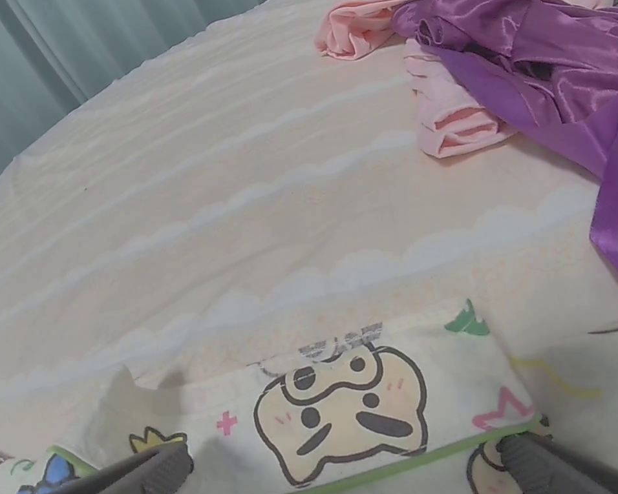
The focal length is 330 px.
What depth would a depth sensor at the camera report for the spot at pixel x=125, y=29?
1066 mm.
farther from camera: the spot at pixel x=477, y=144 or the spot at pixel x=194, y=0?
The spot at pixel x=194, y=0.
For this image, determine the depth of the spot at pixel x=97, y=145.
438 mm.
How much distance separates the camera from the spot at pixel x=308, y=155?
193 mm.
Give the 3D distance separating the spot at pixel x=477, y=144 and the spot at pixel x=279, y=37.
392 mm.
